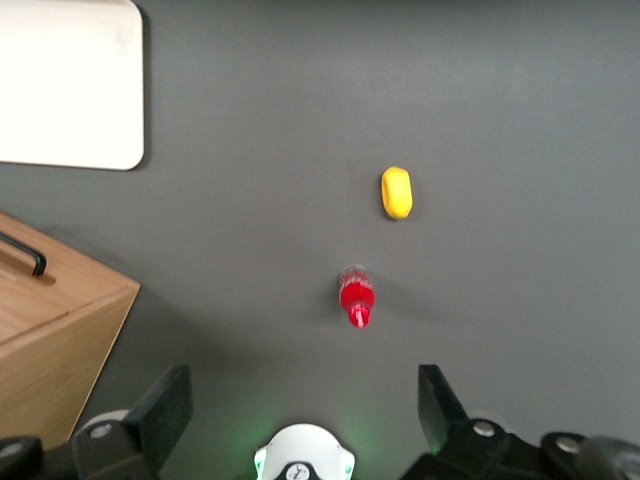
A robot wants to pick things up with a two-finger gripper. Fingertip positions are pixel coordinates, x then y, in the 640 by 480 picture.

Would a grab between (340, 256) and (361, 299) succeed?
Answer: No

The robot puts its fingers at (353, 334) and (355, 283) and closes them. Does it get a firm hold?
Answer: Yes

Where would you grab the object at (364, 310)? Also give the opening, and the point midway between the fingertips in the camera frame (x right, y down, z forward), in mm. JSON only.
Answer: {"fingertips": [[335, 295], [385, 312]], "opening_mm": 71, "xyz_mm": [48, 86, 519]}

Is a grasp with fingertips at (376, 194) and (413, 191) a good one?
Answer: Yes

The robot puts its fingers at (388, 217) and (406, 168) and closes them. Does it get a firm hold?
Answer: Yes

